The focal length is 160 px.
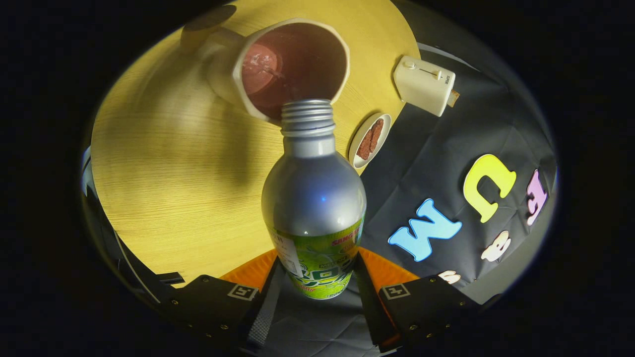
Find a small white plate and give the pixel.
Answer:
(358, 148)

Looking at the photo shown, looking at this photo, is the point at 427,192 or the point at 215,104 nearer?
the point at 215,104

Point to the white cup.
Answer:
(292,64)

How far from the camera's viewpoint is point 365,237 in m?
0.780

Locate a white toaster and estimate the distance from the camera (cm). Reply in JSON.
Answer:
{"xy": [425, 85], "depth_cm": 26.1}

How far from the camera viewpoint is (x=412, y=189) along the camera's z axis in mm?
655

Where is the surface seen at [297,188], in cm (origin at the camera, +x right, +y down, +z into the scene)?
(-1.1, 0.2, 7.5)

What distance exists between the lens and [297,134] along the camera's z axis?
72 mm

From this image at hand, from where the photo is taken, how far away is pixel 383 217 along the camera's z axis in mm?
731

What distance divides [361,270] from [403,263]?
821mm

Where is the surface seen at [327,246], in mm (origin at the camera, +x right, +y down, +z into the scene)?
(3, 39, 85)

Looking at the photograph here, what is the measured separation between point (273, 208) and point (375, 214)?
745 mm

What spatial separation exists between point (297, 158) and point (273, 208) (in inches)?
1.24

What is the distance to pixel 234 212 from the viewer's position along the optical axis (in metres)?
0.291

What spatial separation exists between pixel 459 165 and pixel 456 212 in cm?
25.0

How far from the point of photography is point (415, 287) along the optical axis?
6.5cm

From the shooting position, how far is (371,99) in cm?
35.1

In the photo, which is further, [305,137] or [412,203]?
[412,203]

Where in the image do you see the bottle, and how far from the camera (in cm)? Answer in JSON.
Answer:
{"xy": [313, 198], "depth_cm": 7.4}

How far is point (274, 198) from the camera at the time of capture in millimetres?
80
